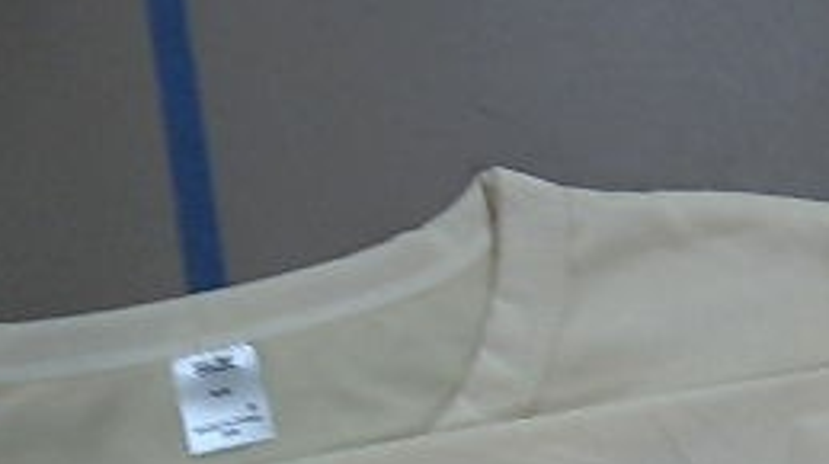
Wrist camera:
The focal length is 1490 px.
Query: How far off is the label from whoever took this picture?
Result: About 375 mm
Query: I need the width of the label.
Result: About 21 mm
